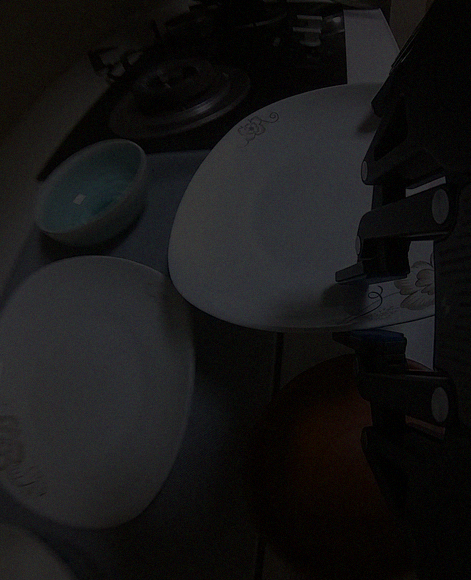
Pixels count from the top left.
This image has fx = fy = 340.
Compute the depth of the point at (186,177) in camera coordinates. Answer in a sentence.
Looking through the camera, the point at (186,177) is about 12.4 inches away.

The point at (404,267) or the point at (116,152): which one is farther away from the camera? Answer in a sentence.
Between the point at (404,267) and the point at (116,152), the one lying at greater depth is the point at (116,152).

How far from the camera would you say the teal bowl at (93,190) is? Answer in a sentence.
From where the picture was taken, the teal bowl at (93,190) is about 12.7 inches away.

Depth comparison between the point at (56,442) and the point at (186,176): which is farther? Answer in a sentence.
Comparing the point at (56,442) with the point at (186,176), the object at greater depth is the point at (186,176).

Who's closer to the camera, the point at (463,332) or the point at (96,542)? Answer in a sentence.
Of the two, the point at (463,332) and the point at (96,542), the one nearest the camera is the point at (463,332).

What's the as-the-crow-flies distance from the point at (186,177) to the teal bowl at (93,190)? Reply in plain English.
Straight-line distance, the point at (186,177) to the teal bowl at (93,190): 4.0 inches.

